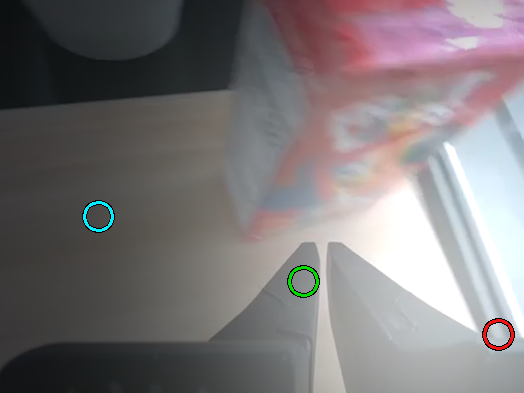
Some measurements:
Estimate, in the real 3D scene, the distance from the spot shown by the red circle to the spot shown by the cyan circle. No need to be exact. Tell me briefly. Looks like 0.22 metres.
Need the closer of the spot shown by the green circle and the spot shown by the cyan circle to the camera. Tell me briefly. Closer: the spot shown by the green circle
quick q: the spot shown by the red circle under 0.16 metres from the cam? no
